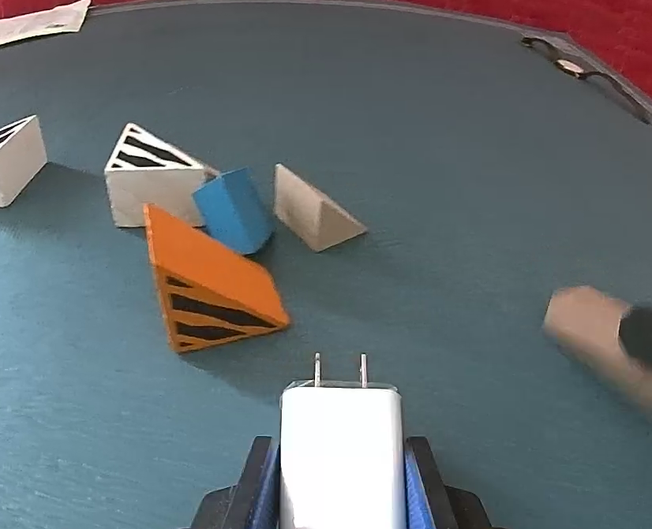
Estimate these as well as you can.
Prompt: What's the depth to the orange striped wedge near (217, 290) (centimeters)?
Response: 14.4 centimeters

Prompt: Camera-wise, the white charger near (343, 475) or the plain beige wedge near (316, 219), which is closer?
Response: the white charger

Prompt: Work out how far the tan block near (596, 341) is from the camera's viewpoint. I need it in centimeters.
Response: 15.7 centimeters

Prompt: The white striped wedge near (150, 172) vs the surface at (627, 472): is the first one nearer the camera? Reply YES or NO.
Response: NO

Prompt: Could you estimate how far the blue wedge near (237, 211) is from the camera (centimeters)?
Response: 17.5 centimeters

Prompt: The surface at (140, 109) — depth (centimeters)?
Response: 28.1 centimeters

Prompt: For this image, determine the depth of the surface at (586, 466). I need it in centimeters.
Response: 13.8 centimeters

